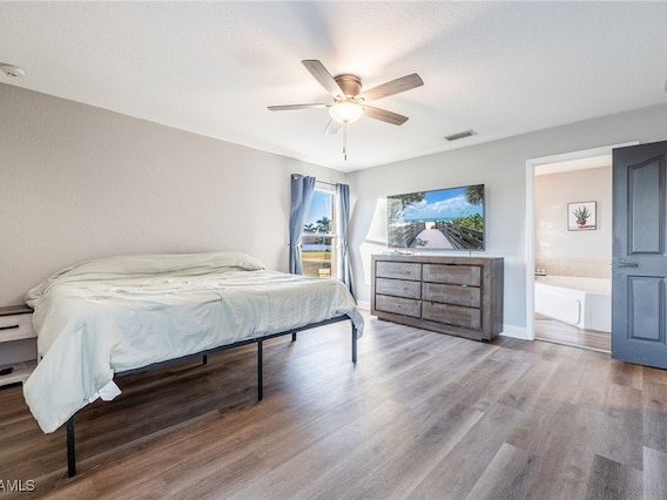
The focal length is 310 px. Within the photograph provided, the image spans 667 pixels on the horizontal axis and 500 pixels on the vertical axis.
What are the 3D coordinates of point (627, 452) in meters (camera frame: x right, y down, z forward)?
(1.63, 1.12, 1.71)

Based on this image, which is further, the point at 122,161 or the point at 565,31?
the point at 122,161

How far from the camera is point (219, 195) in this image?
13.1 feet

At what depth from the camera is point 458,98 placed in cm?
291

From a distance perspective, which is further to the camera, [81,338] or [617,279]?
[617,279]

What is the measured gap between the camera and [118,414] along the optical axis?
6.79 feet

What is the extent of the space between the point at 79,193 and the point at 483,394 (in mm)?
4067

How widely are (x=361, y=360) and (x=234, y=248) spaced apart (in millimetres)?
2287

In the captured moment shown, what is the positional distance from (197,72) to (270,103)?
0.74m

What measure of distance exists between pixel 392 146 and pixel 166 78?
2.90 meters

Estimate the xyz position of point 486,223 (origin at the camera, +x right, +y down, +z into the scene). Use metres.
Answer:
(2.08, -0.36, 4.17)

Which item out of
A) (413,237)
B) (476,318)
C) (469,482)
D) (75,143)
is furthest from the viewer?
(413,237)

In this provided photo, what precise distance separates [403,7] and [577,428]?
278 cm

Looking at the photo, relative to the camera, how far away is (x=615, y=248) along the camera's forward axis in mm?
3133

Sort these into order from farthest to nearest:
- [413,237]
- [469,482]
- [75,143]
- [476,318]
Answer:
[413,237] > [476,318] > [75,143] > [469,482]

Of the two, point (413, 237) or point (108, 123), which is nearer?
point (108, 123)

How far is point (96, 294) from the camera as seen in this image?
6.66ft

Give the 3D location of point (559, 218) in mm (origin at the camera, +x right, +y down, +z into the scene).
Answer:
(4274, -589, 5831)

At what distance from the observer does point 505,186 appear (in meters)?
4.00

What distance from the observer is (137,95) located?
2.84 metres

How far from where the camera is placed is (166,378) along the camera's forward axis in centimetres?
266

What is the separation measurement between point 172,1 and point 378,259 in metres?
3.76

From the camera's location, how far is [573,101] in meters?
2.97
